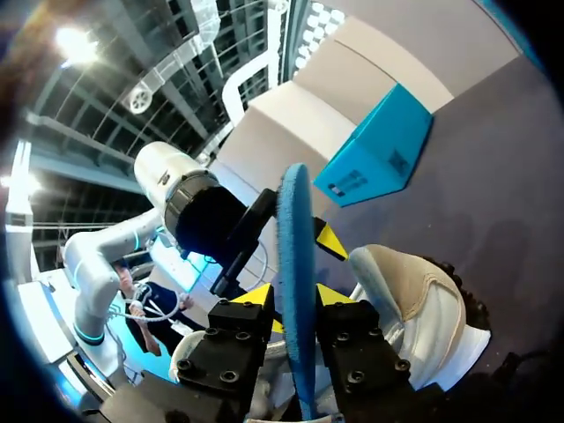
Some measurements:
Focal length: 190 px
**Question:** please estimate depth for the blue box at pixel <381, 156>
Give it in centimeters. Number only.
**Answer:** 32.4

